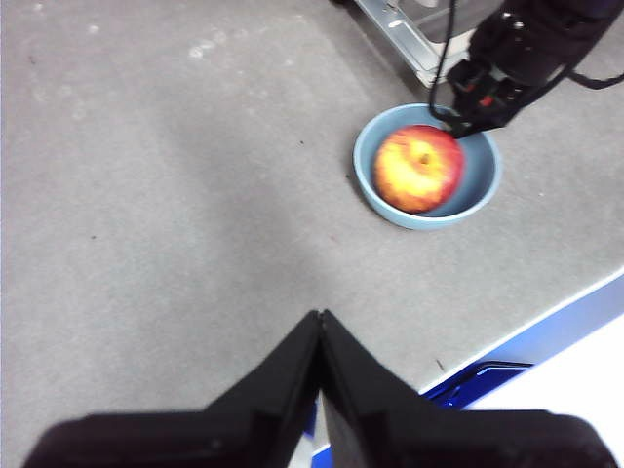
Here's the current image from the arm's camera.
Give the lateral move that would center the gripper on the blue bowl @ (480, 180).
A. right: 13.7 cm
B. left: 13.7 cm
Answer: A. right: 13.7 cm
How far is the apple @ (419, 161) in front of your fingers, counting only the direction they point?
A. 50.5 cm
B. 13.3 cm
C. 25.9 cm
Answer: C. 25.9 cm
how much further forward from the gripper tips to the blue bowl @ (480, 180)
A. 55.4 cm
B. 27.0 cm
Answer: B. 27.0 cm
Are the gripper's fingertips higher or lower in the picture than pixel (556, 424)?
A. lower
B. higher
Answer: B. higher
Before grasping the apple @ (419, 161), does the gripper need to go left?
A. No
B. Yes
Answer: A. No
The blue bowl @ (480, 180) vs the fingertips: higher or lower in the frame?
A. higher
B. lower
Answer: A. higher
